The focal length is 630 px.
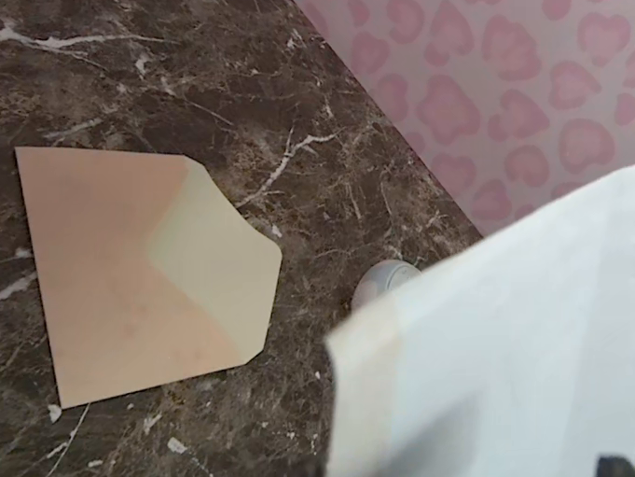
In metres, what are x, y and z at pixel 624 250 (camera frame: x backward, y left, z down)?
(-0.136, -0.071, 0.003)

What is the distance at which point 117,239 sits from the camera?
446 millimetres

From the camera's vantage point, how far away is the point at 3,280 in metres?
0.403

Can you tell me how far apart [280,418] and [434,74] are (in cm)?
49.1

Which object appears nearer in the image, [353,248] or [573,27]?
[353,248]

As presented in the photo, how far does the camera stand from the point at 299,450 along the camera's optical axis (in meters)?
0.461

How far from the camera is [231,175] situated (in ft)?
1.825

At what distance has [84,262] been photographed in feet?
1.405

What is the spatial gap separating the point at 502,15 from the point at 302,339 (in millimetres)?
461

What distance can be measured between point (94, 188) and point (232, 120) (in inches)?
6.43

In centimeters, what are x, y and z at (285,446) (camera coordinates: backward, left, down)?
(-45.6, 1.5, 12.5)

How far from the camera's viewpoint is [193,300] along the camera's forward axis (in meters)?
0.456

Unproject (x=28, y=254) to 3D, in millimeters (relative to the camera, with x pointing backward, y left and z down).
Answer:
(-417, 161, 4)

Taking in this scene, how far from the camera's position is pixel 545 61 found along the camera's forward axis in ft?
2.385

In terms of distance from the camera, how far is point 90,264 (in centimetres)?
42.9

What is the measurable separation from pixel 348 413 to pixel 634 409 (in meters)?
0.111

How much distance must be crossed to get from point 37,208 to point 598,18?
0.600 meters

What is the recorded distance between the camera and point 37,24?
20.15 inches

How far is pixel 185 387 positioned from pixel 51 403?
77mm
